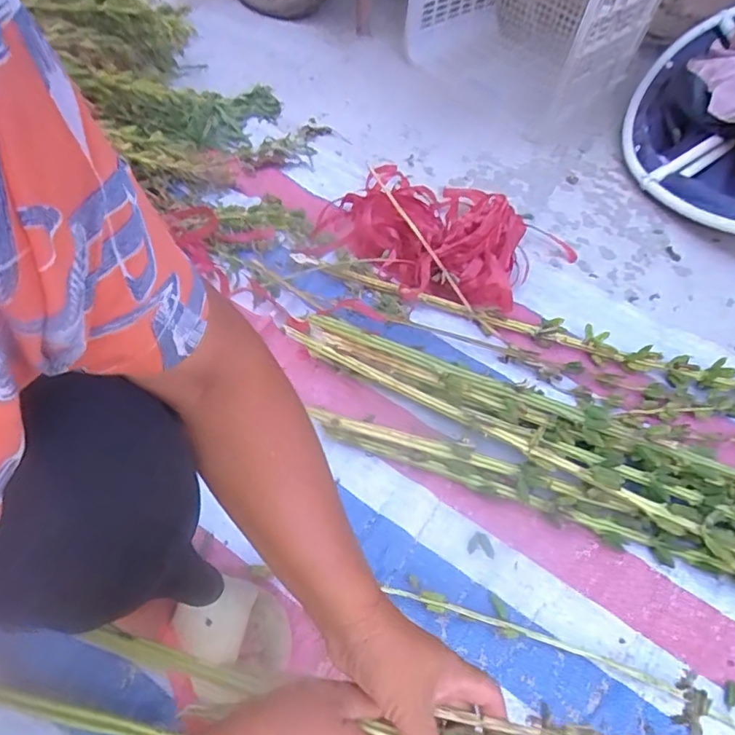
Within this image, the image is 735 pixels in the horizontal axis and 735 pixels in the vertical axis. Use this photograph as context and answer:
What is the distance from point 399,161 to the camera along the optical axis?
106.7 centimetres

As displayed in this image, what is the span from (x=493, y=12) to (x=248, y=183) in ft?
2.13

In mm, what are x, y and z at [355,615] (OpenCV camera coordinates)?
(-7, 150, 332)

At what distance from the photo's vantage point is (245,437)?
331 millimetres

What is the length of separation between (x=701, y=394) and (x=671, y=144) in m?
0.62

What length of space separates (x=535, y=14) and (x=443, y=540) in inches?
47.15

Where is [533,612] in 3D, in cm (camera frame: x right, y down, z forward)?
(18.9, 28.0, 62.8)

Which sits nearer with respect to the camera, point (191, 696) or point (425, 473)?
point (191, 696)

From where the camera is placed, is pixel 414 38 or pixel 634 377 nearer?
pixel 634 377

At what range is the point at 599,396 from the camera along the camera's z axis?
799mm

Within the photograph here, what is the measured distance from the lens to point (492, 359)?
2.701 ft

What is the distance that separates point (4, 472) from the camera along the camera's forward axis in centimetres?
22.1

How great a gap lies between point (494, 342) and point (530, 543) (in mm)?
296

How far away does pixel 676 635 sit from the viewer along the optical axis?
632 mm

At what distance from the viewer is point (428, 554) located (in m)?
0.65

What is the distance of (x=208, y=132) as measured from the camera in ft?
3.34

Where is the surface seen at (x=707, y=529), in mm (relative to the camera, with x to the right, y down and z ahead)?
(392, 187, 637)

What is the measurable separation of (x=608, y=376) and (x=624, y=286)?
0.25 meters

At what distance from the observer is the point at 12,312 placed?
169 millimetres

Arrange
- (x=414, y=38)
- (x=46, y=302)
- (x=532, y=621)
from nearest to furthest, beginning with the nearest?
(x=46, y=302) → (x=532, y=621) → (x=414, y=38)

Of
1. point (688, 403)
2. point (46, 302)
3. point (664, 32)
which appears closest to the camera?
point (46, 302)

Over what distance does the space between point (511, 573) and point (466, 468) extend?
132 mm

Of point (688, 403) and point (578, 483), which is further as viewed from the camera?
point (688, 403)
